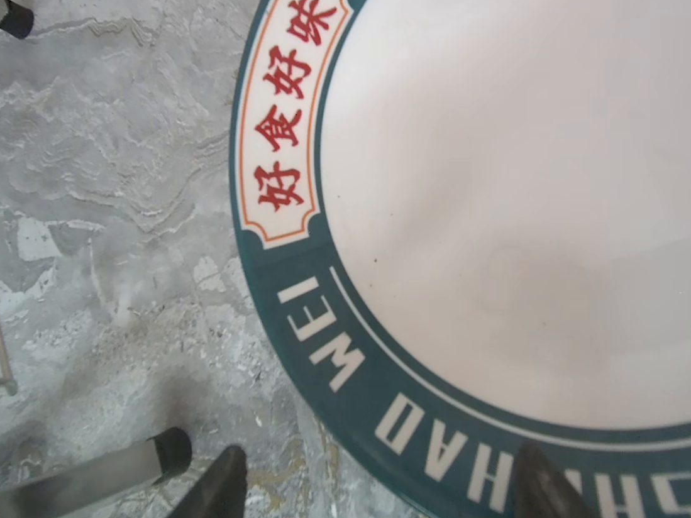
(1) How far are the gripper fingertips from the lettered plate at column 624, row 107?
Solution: 10.9 centimetres
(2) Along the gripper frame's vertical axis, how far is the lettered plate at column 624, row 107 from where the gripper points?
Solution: up by 6.3 centimetres
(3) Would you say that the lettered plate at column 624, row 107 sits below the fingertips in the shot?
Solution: no
